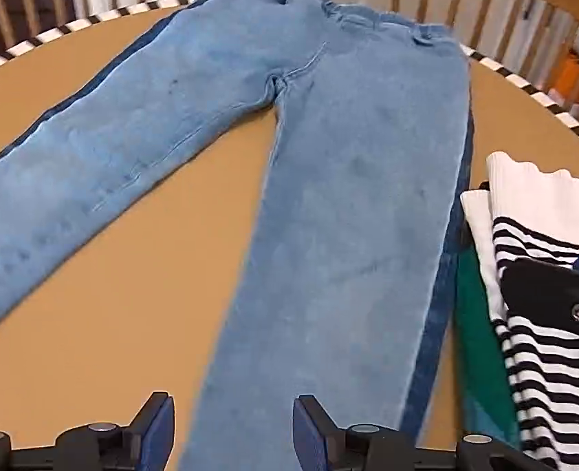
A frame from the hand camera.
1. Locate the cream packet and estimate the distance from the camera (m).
Not visible.
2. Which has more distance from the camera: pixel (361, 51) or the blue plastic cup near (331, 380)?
Not in view.
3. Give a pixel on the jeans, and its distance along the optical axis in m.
(318, 243), 0.404 metres
